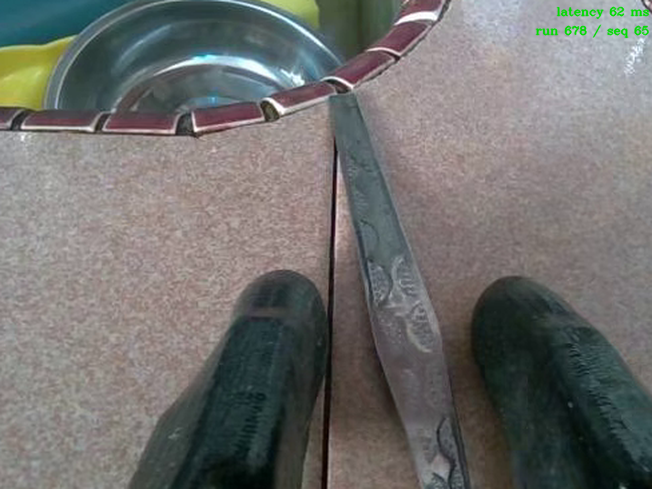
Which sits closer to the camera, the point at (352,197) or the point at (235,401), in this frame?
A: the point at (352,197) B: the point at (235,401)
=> B
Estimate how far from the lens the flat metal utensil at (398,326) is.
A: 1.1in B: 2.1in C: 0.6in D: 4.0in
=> D
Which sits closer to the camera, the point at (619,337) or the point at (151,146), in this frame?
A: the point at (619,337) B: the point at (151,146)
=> A
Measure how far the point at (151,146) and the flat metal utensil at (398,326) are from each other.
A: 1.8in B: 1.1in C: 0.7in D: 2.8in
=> D
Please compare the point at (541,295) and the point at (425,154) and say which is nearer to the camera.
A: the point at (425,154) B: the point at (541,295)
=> B
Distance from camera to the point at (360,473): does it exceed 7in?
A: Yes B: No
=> B
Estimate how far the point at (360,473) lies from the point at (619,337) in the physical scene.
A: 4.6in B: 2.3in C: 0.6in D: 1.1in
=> B
